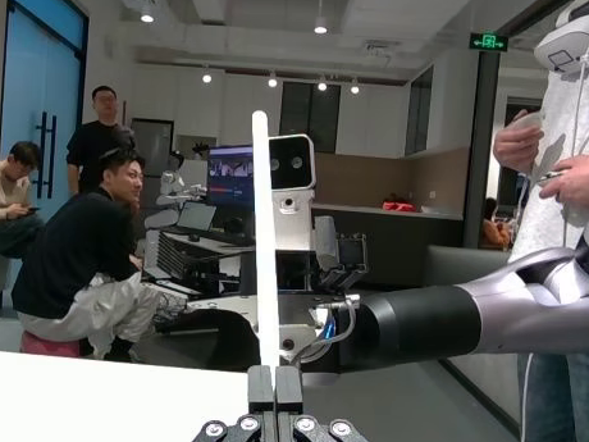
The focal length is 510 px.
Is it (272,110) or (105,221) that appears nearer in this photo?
(105,221)

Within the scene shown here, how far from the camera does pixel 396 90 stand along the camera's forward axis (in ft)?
20.423

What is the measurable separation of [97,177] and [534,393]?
1590 millimetres

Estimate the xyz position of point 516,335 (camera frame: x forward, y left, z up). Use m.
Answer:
(0.478, -0.203, -0.105)

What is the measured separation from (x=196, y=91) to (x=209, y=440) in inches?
240.18

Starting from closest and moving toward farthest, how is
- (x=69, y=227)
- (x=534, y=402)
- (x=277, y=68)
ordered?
(x=534, y=402) → (x=69, y=227) → (x=277, y=68)

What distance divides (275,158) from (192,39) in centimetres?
603.9

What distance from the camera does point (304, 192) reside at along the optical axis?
0.378 meters

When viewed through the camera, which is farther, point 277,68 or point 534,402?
point 277,68

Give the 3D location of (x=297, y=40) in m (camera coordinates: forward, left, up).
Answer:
(6.045, -0.031, 2.156)

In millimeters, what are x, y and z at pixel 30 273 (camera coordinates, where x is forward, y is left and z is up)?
(1723, 946, -188)

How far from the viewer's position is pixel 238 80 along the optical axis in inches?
235.56

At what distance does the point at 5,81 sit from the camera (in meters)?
3.287

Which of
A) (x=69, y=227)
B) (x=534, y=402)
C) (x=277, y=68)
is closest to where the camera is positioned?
(x=534, y=402)

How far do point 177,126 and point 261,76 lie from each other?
1.171 meters

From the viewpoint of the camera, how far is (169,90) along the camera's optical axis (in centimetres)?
587.8

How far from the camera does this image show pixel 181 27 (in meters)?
5.876

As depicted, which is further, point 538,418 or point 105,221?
point 105,221

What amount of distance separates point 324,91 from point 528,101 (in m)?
2.263

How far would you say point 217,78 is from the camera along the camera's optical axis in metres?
5.946

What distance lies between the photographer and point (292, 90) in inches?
238.62

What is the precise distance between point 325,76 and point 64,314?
16.408 feet

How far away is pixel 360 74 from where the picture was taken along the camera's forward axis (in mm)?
6159
